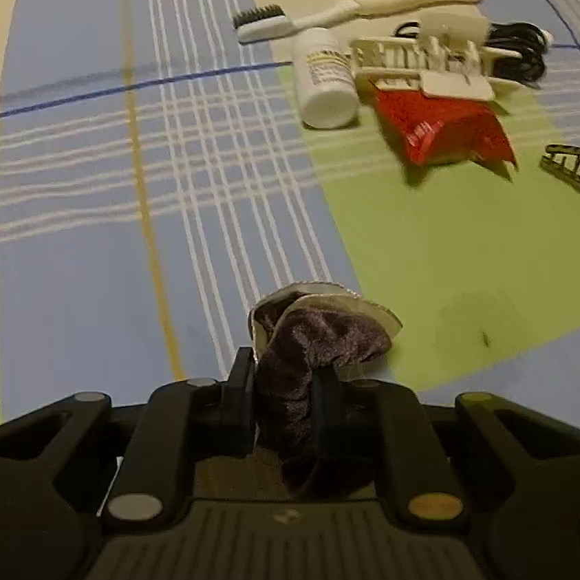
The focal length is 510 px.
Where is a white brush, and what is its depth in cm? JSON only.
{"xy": [364, 3], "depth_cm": 27.1}
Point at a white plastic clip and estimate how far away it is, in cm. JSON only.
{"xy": [426, 67], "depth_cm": 22.1}
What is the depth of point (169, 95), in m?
0.235
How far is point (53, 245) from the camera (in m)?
0.193
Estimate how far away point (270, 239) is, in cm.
20.5
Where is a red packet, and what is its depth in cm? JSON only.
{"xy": [441, 128], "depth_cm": 21.1}
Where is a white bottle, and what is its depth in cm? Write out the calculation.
Location: (327, 87)
Opposite edges: (295, 82), (353, 76)
Apparent span = √((353 - 295)² + (82 - 76)²) = 58 px
True span ≈ 2.6 cm
Depth = focal length × true span / apparent span = 510 × 2.6 / 58 = 22.9 cm
